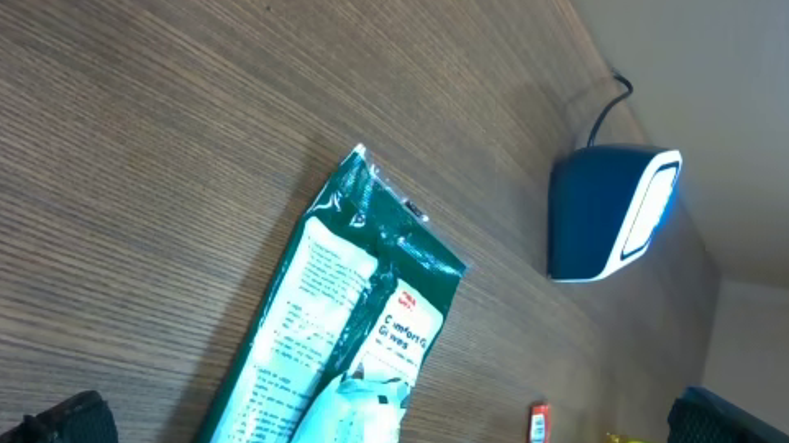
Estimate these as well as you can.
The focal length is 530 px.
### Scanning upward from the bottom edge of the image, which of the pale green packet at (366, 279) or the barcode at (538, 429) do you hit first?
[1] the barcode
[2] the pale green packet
[1] the barcode

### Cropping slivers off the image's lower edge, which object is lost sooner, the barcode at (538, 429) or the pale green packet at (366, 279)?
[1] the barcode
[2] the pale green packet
[1] the barcode

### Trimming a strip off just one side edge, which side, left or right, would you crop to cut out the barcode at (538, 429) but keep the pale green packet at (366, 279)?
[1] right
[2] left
[1] right

